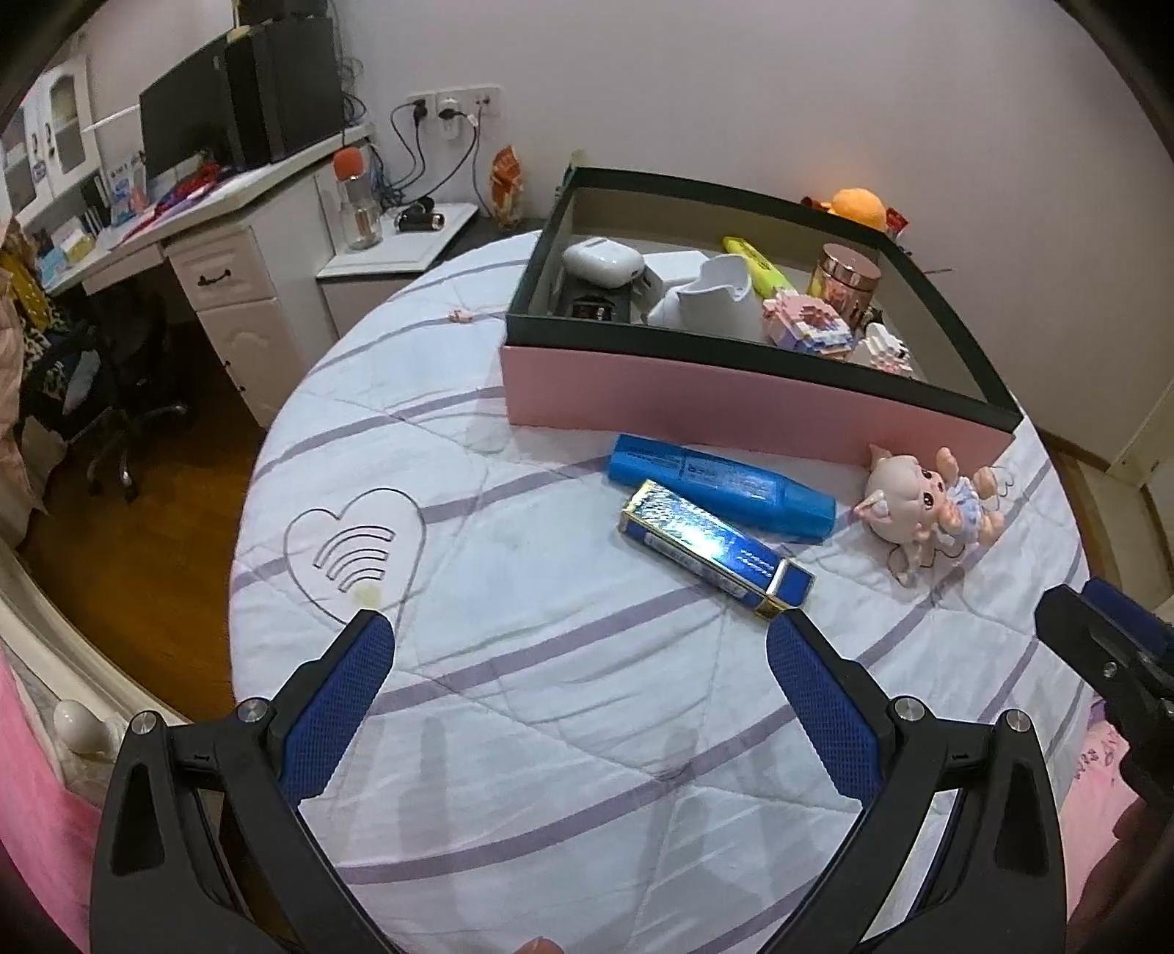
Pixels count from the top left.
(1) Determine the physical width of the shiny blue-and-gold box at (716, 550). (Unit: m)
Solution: 0.023 meters
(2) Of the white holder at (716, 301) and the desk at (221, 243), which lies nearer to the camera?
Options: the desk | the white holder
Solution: the white holder
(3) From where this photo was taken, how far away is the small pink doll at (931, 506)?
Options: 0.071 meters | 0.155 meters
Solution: 0.155 meters
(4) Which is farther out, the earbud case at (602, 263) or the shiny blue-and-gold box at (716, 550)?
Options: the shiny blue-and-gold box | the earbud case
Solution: the earbud case
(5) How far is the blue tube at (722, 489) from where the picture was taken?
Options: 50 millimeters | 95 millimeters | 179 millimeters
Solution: 179 millimeters
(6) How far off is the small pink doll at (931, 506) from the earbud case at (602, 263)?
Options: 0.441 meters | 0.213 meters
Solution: 0.213 meters
